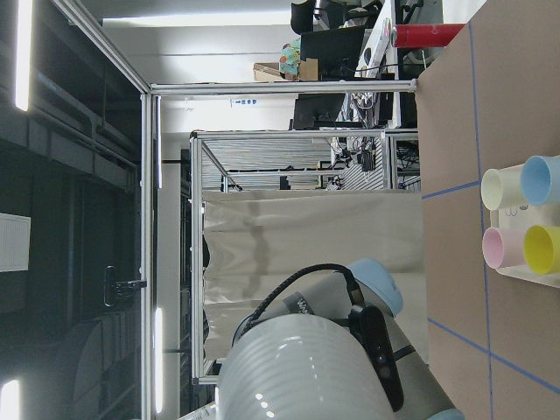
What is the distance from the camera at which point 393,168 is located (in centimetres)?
194.9

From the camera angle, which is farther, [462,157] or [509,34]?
[462,157]

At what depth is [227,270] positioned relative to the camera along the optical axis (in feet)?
6.235

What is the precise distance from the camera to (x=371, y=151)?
6.975 feet

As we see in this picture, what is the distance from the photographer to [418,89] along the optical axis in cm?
135.2

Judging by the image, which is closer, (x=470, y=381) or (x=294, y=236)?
(x=470, y=381)

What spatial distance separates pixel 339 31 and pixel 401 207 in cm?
92.0

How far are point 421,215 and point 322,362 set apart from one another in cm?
177.5

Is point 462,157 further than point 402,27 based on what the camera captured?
No

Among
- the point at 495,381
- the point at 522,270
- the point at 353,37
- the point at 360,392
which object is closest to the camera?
the point at 360,392

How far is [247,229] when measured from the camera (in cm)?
190.1

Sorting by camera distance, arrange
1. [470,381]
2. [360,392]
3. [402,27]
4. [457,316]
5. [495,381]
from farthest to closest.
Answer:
[402,27] > [457,316] > [470,381] > [495,381] > [360,392]

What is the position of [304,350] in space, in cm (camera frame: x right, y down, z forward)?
(1.4, 8.7, 24.9)

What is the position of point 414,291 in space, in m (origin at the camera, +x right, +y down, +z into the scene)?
(0.612, 0.382, 1.859)

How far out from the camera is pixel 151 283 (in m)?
1.313

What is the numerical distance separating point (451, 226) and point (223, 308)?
113.0cm

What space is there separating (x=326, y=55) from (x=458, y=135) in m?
1.237

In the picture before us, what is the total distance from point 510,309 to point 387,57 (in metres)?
1.598

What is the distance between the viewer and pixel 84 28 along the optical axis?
0.924 meters

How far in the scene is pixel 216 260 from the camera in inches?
74.76

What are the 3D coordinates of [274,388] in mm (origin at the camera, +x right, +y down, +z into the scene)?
(-4, 100, 223)

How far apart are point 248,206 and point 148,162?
666 mm

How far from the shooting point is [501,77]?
2.784 feet
